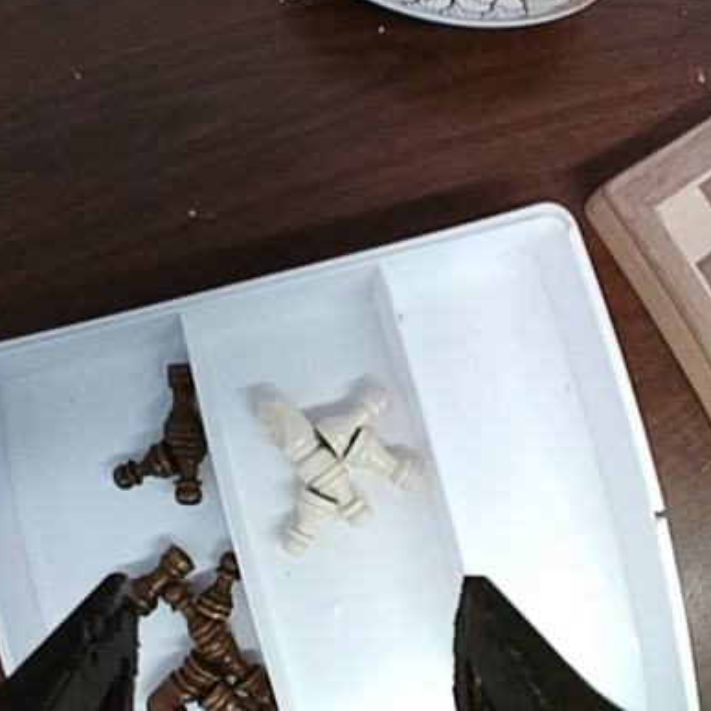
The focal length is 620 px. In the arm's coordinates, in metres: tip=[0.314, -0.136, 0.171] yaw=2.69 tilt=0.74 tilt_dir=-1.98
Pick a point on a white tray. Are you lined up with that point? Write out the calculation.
White tray: pixel (533, 436)
Where the gripper would land if it went straight down: (311, 534)
Error right in the picture: about 0.096 m
Error up in the picture: about 0.038 m
Picture right, in the arm's axes = (cos(yaw), sin(yaw)) = (cos(2.69), sin(2.69)) = (-0.900, 0.436)
Picture up, in the arm's axes = (-sin(yaw), cos(yaw)) = (-0.436, -0.900)
Move = error right * picture right + error up * picture up = 0.096 * (-0.900, 0.436) + 0.038 * (-0.436, -0.900) = (-0.103, 0.008) m
New position = tip + move = (0.314, -0.136) + (-0.103, 0.008) = (0.211, -0.128) m
Distance to move = sqrt((-0.103)^2 + 0.008^2) = 0.103 m
Lined up (within 0.02 m)? 0.103 >= 0.02, so no
